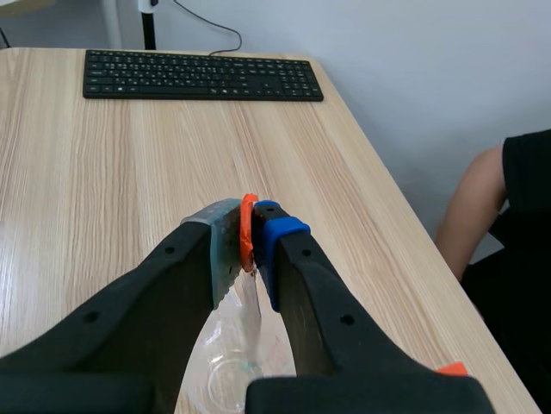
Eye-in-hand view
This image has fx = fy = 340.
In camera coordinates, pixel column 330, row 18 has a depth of 0.672 meters.
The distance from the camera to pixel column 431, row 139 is 0.753 meters.
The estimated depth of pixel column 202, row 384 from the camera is 0.325 meters.
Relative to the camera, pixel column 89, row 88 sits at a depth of 0.525 meters.
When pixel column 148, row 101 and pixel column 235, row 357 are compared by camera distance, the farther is pixel column 148, row 101.
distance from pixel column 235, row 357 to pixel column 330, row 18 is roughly 0.641 meters
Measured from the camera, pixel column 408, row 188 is 0.866 meters away.
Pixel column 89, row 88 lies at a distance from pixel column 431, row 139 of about 0.680 meters.
